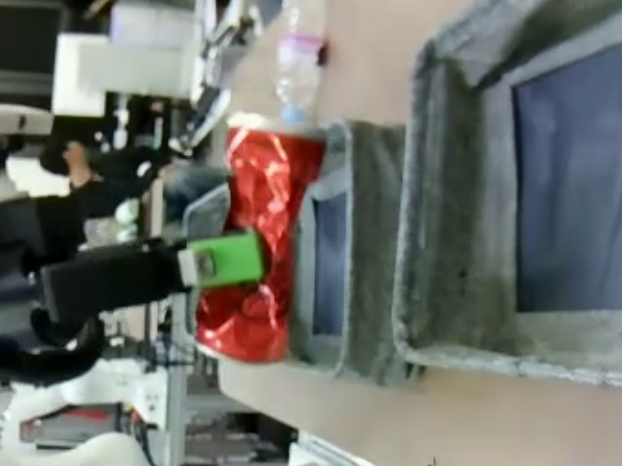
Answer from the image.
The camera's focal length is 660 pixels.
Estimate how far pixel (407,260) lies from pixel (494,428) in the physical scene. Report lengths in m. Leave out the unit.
0.139
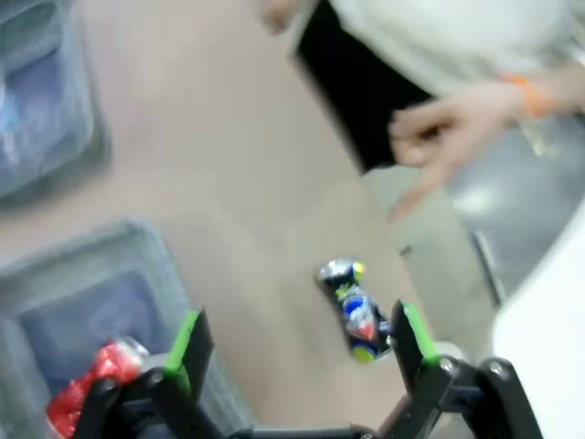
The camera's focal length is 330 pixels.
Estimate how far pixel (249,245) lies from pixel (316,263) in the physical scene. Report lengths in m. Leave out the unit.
0.080
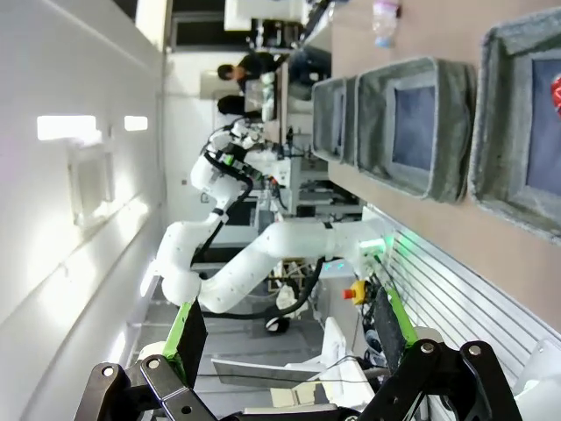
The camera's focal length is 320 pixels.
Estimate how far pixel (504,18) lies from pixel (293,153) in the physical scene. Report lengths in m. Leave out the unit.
2.132
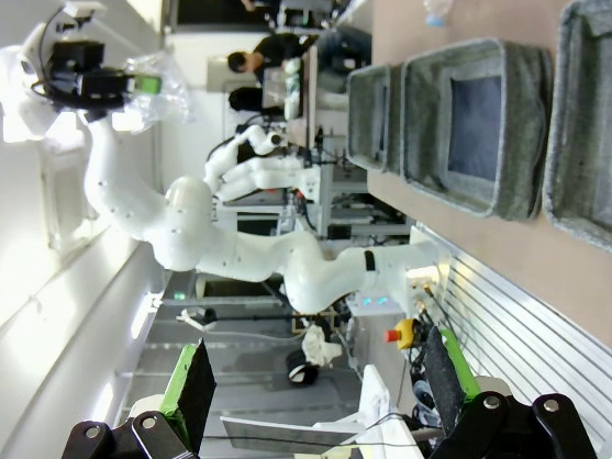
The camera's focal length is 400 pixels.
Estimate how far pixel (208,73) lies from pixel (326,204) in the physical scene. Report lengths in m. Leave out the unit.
4.254
